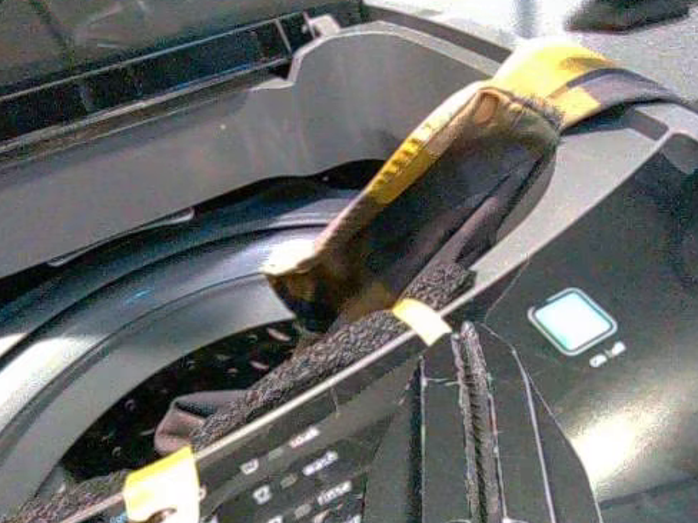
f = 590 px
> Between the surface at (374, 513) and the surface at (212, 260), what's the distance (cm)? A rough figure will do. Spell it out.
forty-three centimetres
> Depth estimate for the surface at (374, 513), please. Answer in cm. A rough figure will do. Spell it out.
seven centimetres
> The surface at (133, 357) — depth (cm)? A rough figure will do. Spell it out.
forty-six centimetres
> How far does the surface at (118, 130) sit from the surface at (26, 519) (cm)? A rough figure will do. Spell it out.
twenty-nine centimetres
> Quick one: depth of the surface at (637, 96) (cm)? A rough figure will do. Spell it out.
twenty-one centimetres
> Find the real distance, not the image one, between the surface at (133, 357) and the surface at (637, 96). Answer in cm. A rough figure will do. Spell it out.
forty centimetres
